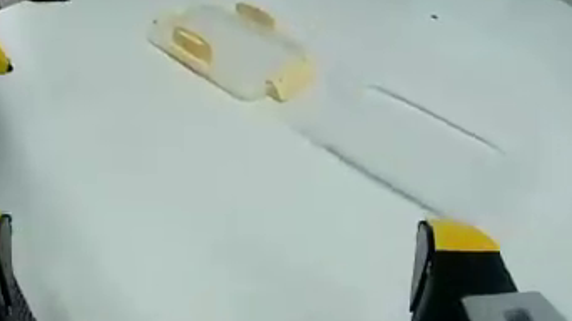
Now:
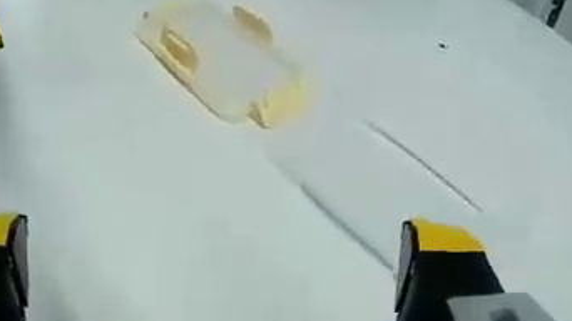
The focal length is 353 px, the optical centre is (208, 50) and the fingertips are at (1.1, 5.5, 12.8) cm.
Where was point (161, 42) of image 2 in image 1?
[174, 41]
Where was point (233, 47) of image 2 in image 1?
[241, 38]
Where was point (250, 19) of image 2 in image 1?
[253, 12]
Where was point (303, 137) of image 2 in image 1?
[318, 105]
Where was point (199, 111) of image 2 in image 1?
[218, 95]
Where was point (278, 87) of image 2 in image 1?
[288, 65]
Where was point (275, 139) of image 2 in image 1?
[292, 109]
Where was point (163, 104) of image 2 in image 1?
[181, 95]
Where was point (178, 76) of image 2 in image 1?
[194, 68]
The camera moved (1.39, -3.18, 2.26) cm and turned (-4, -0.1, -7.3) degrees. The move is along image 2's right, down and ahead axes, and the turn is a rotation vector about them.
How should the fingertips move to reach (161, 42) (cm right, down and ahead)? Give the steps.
Same point in image 1: (174, 41)
Lens distortion: small
Without the rotation = (174, 41) rotated by (4, 0.1, 7.3) degrees = (177, 12)
Shift in y = 12 - 42 = -30 px
Pixels from centre = 12 - 50 = -38 px
Depth = (focal length × move down - pixels from centre × move ahead) / shift = (353 × (-3.18) - (-38) × 2.26) / (-30) = (-1122.54 - (-85.88)) / (-30) = -1036.66 / (-30) = 34.6 cm
Right of the camera = (x - centre x) × depth / focal length = (161 - 208) × 34.6 / 353 = -4.6 cm
Down from the camera = (y - centre y) × depth / focal length = (42 - 50) × 34.6 / 353 = -0.8 cm
Offset = (right, down, depth) - fingertips = (-4.6, -0.8, 34.6) - (1.1, 5.5, 12.8) = (-5.7, -6.3, 21.8) cm
Between the fingers? no
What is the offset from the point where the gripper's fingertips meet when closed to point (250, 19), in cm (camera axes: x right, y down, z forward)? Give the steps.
Same point in image 1: (253, 12)
Lens distortion: small
Without the rotation = (253, 12) rotated by (4, 0.1, 7.3) degrees = (260, -7)
Shift in y = -7 - 19 = -26 px
Pixels from centre = -7 - 50 = -57 px
Depth = (focal length × move down - pixels from centre × move ahead) / shift = (353 × (-3.18) - (-57) × 2.26) / (-26) = (-1122.54 - (-128.82)) / (-26) = -993.72 / (-26) = 38.2 cm
Right of the camera = (x - centre x) × depth / focal length = (250 - 208) × 38.2 / 353 = 4.5 cm
Down from the camera = (y - centre y) × depth / focal length = (19 - 50) × 38.2 / 353 = -3.4 cm
Offset = (right, down, depth) - fingertips = (4.5, -3.4, 38.2) - (1.1, 5.5, 12.8) = (3.4, -8.9, 25.4) cm
Between the fingers? no
